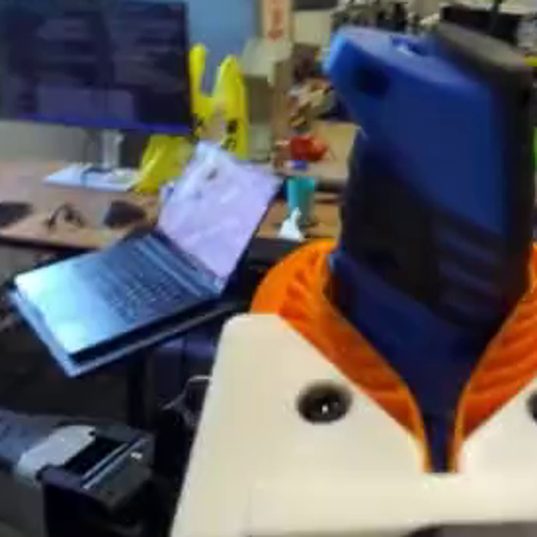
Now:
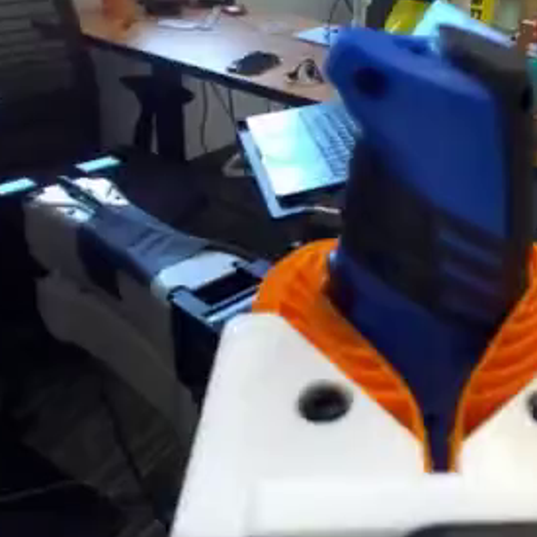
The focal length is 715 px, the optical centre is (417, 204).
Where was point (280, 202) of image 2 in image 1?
[74, 359]
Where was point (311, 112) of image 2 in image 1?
[89, 261]
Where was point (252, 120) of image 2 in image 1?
[21, 277]
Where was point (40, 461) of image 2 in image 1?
out of view
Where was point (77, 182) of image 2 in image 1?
out of view
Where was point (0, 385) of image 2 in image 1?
out of view
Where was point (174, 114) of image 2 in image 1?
out of view
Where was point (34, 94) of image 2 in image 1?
out of view
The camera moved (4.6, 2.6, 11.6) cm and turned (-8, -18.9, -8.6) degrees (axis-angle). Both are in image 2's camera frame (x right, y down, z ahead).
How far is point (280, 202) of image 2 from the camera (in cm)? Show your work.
In image 1: (74, 359)
Lens distortion: small
Without the rotation = (74, 359) rotated by (8, 18.9, 8.6) degrees = (326, 216)
Disparity in x = 326 − 280 = 46 px
Pixels from centre = 326 − 417 = -91 px
Depth = (focal length × move right − pixels from centre × move ahead) ÷ disparity = (715 × 4.6 − (-91) × 11.6) ÷ 46 = (3289 − (-1055.6)) ÷ 46 = 4344.6 ÷ 46 = 94.4 cm
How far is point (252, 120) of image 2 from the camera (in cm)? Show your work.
In image 1: (21, 277)
Lens distortion: small
Without the rotation = (21, 277) rotated by (8, 18.9, 8.6) degrees = (291, 137)
Disparity in x = 291 − 252 = 39 px
Pixels from centre = 291 − 417 = -126 px
Depth = (focal length × move right − pixels from centre × move ahead) ÷ disparity = (715 × 4.6 − (-126) × 11.6) ÷ 39 = (3289 − (-1461.6)) ÷ 39 = 4750.6 ÷ 39 = 121.8 cm
